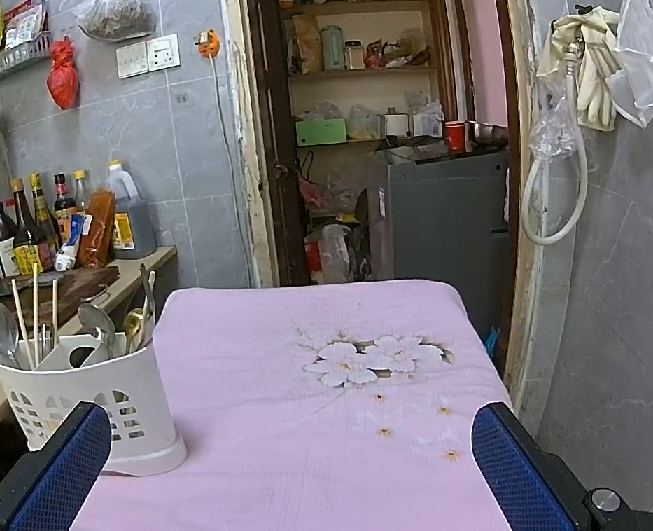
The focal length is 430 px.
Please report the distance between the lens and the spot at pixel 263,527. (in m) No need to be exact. 0.29 m
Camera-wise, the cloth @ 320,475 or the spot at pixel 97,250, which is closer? The cloth @ 320,475
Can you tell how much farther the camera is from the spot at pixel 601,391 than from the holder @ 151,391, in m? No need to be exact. 0.50 m
